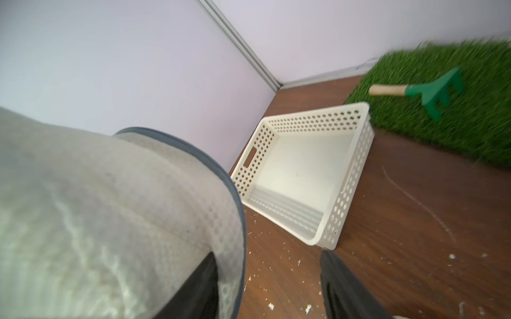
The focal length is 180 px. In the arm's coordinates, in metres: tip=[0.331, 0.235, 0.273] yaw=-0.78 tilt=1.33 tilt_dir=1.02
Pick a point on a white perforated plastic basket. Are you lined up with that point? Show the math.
White perforated plastic basket: at (297, 182)
Where the gripper would land if it went straight down: (400, 313)
Gap right in the image ≈ -0.115 m
Gap up in the image ≈ 0.256 m
Image right, in the arm's axes = (cos(yaw), sin(yaw)) = (cos(-0.78), sin(-0.78)) = (0.711, -0.703)
Image up, in the arm's axes = (-sin(yaw), cos(yaw)) = (0.703, 0.711)
Move = gap right × image right + gap up × image up = -0.115 × (0.711, -0.703) + 0.256 × (0.703, 0.711) = (0.098, 0.263) m
New position = tip + move = (0.331, 0.235) + (0.098, 0.263) = (0.429, 0.498) m
Length of the move = √(0.098² + 0.263²) = 0.281 m
Lined up (within 0.02 m)? 0.281 ≥ 0.02, so no
